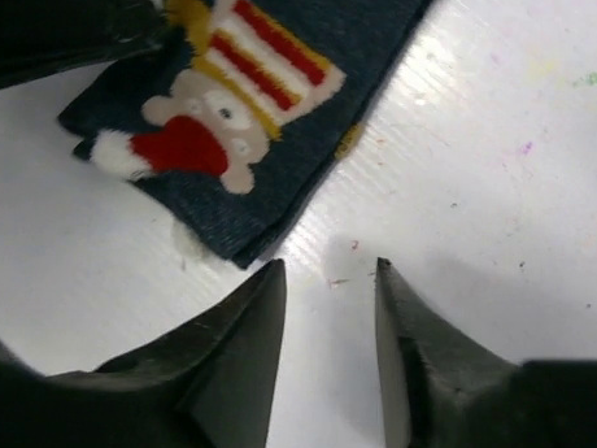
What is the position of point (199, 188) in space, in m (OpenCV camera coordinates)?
(-0.032, -0.012, 0.171)

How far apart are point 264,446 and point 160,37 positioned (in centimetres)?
13.1

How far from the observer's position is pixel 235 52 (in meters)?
0.17

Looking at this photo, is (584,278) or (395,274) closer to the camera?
(395,274)

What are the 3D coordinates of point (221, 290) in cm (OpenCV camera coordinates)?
(-2.8, 2.4, 18.9)

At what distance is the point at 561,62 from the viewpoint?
0.15m

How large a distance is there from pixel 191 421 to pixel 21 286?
0.557 feet

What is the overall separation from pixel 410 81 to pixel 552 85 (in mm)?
45

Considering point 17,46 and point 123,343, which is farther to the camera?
point 123,343

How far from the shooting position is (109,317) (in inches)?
7.95

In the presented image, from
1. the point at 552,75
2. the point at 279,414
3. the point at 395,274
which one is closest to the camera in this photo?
the point at 395,274

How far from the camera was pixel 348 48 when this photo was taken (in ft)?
0.52

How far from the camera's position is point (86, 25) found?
0.512 feet

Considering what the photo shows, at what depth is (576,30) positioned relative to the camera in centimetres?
15.1

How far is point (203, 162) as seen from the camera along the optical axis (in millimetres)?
176

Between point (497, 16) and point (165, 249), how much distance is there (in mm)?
141

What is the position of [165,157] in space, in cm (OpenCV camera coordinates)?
(-4.3, -2.2, 17.1)

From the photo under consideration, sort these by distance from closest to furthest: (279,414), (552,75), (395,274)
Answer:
(395,274) < (552,75) < (279,414)

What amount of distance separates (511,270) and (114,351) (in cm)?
14.9

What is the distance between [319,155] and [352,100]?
0.02 meters

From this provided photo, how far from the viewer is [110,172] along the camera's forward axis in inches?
6.61

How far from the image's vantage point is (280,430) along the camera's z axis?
187mm

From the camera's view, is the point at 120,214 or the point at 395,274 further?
the point at 120,214
